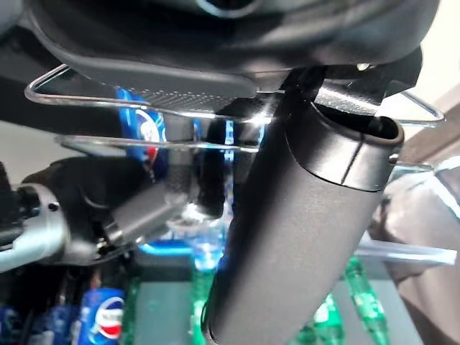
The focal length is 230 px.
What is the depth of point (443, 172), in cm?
103.4
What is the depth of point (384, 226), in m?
1.204
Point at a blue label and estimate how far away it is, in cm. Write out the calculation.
Position in the image: (101, 312)
Edges: (80, 315), (121, 319)
Span in the image = √((121 - 80)² + (319 - 315)²) = 41 px
True span ≈ 5.6 cm
Distance = focal length × true span / span in the image = 230 × 5.6 / 41 = 31.4 cm
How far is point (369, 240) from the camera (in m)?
0.648
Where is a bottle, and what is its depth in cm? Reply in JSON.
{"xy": [368, 305], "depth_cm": 54.5}
